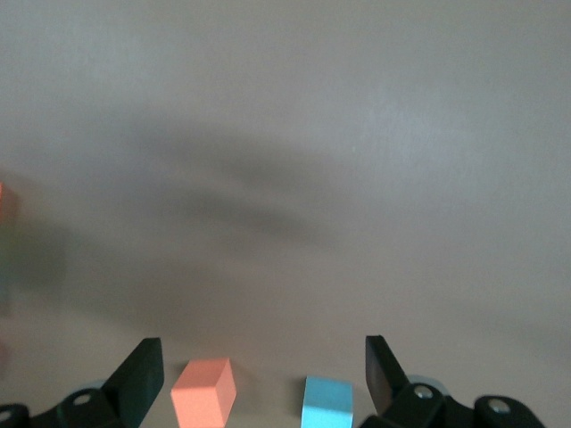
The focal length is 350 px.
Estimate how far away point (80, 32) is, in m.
0.412
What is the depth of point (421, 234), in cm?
40.9
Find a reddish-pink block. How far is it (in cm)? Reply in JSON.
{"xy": [202, 394], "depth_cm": 42.3}
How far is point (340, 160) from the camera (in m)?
0.404
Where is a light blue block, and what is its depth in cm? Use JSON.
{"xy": [327, 399], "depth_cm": 43.1}
